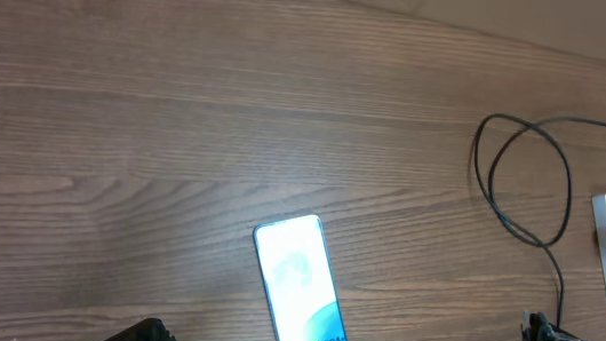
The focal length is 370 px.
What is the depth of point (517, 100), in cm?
59.2
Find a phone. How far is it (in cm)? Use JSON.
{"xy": [288, 239], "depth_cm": 41.3}
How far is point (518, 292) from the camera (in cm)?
53.5
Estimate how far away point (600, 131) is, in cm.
66.0
